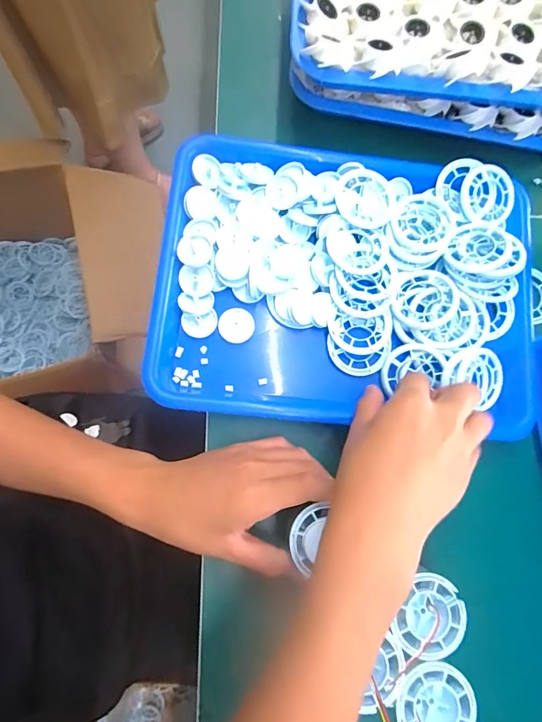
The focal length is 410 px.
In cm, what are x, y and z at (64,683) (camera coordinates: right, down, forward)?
(-21.9, 34.2, 43.6)

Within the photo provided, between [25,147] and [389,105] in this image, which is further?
[25,147]

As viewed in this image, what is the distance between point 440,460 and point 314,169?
289mm

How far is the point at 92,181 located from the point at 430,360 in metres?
0.729

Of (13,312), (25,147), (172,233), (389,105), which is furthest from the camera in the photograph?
(13,312)

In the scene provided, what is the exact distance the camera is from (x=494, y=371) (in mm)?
370

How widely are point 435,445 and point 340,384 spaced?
125mm

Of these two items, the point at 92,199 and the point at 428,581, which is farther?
the point at 92,199

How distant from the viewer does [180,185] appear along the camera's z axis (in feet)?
1.194

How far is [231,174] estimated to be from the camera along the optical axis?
37.5 cm

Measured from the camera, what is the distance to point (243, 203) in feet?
1.220

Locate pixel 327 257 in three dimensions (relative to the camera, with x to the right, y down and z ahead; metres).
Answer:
(0.052, -0.094, 0.370)

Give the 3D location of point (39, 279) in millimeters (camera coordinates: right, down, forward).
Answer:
(-550, -194, 972)

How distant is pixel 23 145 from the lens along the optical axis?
788 millimetres

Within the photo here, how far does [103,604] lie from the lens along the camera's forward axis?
0.454m

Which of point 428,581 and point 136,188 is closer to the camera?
point 428,581

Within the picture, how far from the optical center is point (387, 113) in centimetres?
39.5

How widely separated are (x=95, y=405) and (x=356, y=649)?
44.3 cm

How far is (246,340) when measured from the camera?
366mm

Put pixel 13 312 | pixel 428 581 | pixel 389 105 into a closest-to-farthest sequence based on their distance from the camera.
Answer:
pixel 428 581 < pixel 389 105 < pixel 13 312

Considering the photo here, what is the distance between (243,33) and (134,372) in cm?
59.4

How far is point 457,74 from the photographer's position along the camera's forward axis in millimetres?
347

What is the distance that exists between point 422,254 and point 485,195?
93 mm
